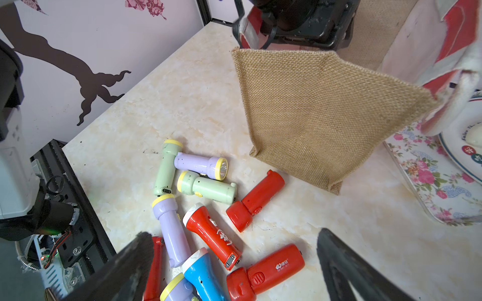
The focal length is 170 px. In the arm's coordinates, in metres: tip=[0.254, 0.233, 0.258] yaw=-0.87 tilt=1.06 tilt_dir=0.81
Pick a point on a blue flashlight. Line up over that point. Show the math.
Blue flashlight: pixel (198, 272)
Where the gripper would land: (262, 257)
Gap right in the image ≈ -0.100 m
Gap up in the image ≈ -0.021 m
Image right, in the arm's axes = (cos(yaw), sin(yaw)) = (cos(-0.87), sin(-0.87)) = (0.645, -0.764)
Image up, in the arm's axes = (-sin(yaw), cos(yaw)) = (0.764, 0.645)
Move = gap right × image right + gap up × image up = -0.100 × (0.645, -0.764) + (-0.021) × (0.764, 0.645) = (-0.081, 0.063) m
Target = tip + move = (0.254, 0.233) + (-0.081, 0.063) = (0.173, 0.296) m
Distance to move = √((-0.081)² + 0.063²) = 0.103 m
Lined up already (within 0.02 m)? 0.103 ≥ 0.02, so no
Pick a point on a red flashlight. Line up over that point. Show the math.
Red flashlight: pixel (241, 211)
Where the gripper would land: (262, 257)
Gap right in the image ≈ -0.029 m
Gap up in the image ≈ 0.064 m
Image right, in the arm's axes = (cos(yaw), sin(yaw)) = (cos(-0.87), sin(-0.87)) = (0.645, -0.764)
Image up, in the arm's axes = (-sin(yaw), cos(yaw)) = (0.764, 0.645)
Move = gap right × image right + gap up × image up = -0.029 × (0.645, -0.764) + 0.064 × (0.764, 0.645) = (0.030, 0.063) m
Target = tip + move = (0.254, 0.233) + (0.030, 0.063) = (0.284, 0.296) m
Distance to move = √(0.030² + 0.063²) = 0.070 m
Lined up already (within 0.02 m)? 0.070 ≥ 0.02, so no
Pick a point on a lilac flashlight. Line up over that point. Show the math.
Lilac flashlight: pixel (211, 166)
Where the gripper would land: (262, 257)
Gap right in the image ≈ -0.089 m
Gap up in the image ≈ 0.147 m
Image right, in the arm's axes = (cos(yaw), sin(yaw)) = (cos(-0.87), sin(-0.87)) = (0.645, -0.764)
Image up, in the arm's axes = (-sin(yaw), cos(yaw)) = (0.764, 0.645)
Move = gap right × image right + gap up × image up = -0.089 × (0.645, -0.764) + 0.147 × (0.764, 0.645) = (0.055, 0.163) m
Target = tip + move = (0.254, 0.233) + (0.055, 0.163) = (0.309, 0.396) m
Distance to move = √(0.055² + 0.163²) = 0.172 m
Lined up already (within 0.02 m)? 0.172 ≥ 0.02, so no
